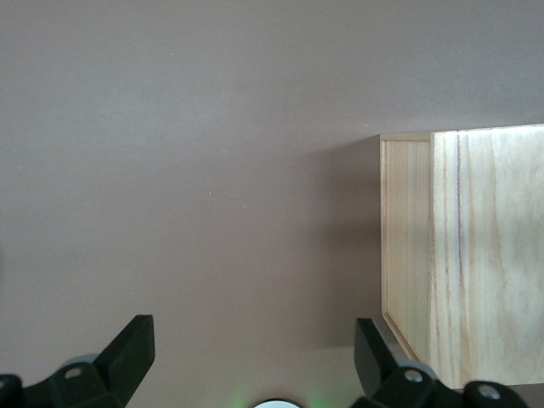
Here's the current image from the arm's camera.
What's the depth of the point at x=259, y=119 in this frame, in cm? 60.0 cm.
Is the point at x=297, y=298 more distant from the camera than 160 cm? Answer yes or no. No.
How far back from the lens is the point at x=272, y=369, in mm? 683 mm.
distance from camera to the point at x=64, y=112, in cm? 60.0 cm.
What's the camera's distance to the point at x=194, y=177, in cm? 61.9 cm.
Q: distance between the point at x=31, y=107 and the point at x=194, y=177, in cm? 30.7 cm.
